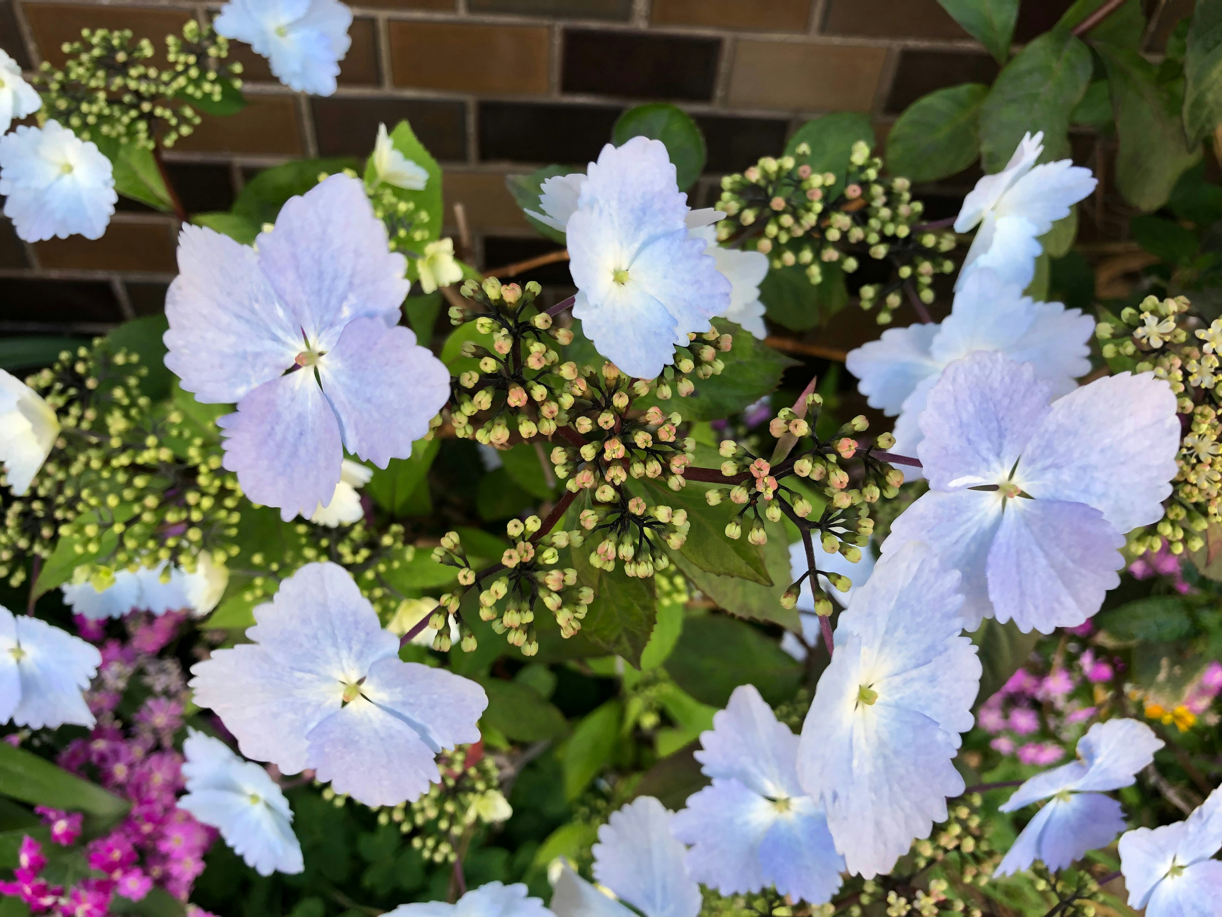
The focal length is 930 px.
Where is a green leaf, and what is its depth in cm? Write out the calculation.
Pixel: (1145, 130)
Opposite edges: (1124, 48), (1161, 206)
Apparent size = sqrt((1161 - 1124)**2 + (206 - 48)**2) = 162 px
Physical size ~ 4.5 cm
Distance from the camera = focal length * physical size / apparent size = 930 * 4.5 / 162 = 25.8 cm
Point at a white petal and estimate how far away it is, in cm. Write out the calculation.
Pixel: (1107, 449)
Opposite edges: (1024, 489), (1176, 415)
Apparent size = sqrt((1176 - 1024)**2 + (489 - 415)**2) = 169 px
Physical size ~ 3.2 cm
Distance from the camera = focal length * physical size / apparent size = 930 * 3.2 / 169 = 17.6 cm
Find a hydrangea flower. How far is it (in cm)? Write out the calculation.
Pixel: (302, 346)
Opposite edges: (285, 204), (329, 503)
Apparent size = sqrt((329 - 285)**2 + (503 - 204)**2) = 302 px
Physical size ~ 5.4 cm
Distance from the camera = focal length * physical size / apparent size = 930 * 5.4 / 302 = 16.6 cm
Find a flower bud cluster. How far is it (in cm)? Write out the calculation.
Pixel: (835, 224)
Opposite edges: (722, 187), (952, 263)
Apparent size = sqrt((952 - 722)**2 + (263 - 187)**2) = 242 px
Physical size ~ 6.2 cm
Distance from the camera = focal length * physical size / apparent size = 930 * 6.2 / 242 = 23.8 cm
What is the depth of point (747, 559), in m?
0.185
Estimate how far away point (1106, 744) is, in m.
0.217
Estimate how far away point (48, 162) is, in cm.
22.8
